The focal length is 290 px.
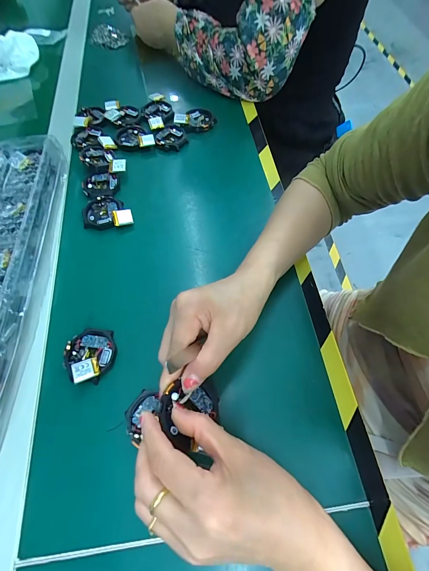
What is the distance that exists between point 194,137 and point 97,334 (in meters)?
0.34

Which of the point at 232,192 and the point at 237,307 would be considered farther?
the point at 232,192

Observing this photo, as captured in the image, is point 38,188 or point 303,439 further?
point 38,188

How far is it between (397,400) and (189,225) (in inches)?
13.18

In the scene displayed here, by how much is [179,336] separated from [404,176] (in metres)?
0.23

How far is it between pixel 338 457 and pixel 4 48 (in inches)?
32.66

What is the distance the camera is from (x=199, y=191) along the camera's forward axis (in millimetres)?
404

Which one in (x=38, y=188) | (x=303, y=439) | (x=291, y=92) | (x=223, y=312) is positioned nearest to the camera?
(x=223, y=312)

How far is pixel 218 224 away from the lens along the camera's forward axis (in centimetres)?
38.3

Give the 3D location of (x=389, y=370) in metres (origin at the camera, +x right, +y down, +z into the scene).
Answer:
(0.215, 0.104, 0.356)

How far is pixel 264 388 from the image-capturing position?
307 mm

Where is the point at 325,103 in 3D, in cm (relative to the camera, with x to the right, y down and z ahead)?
(23.4, -38.5, 61.1)

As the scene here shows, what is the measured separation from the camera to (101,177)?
1.345ft

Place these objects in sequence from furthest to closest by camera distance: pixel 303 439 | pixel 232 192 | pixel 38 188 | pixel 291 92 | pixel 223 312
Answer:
pixel 291 92 → pixel 232 192 → pixel 38 188 → pixel 303 439 → pixel 223 312

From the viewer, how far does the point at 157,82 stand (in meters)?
0.54

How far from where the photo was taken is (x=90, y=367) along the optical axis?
0.918ft

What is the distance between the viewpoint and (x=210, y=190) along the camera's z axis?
0.41 meters

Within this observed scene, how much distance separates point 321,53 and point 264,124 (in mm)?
140

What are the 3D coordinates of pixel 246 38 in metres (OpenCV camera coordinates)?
(0.047, -0.367, 0.429)

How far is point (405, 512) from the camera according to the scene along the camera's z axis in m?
0.39

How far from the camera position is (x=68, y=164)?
421mm

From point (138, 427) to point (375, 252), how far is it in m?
1.16

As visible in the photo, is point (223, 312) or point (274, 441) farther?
point (274, 441)
